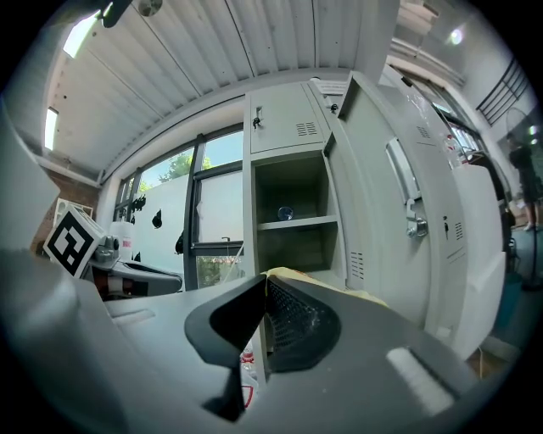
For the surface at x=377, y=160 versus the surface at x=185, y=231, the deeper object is the surface at x=185, y=231.
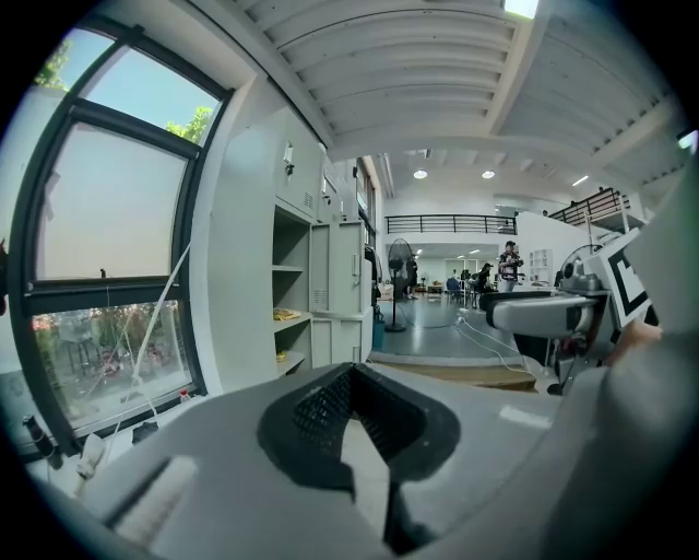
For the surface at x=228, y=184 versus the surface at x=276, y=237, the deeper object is the surface at x=276, y=237.
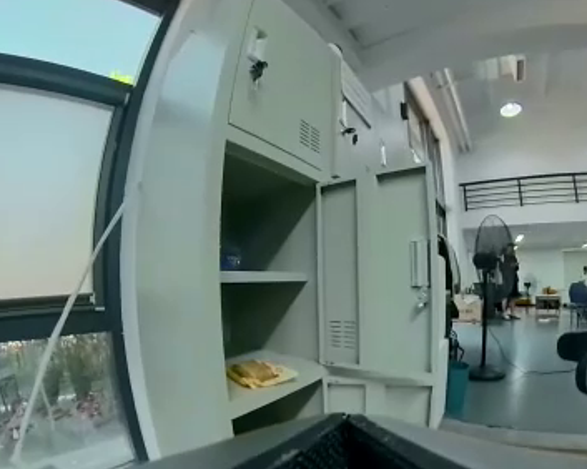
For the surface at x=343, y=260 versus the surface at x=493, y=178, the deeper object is the surface at x=493, y=178.
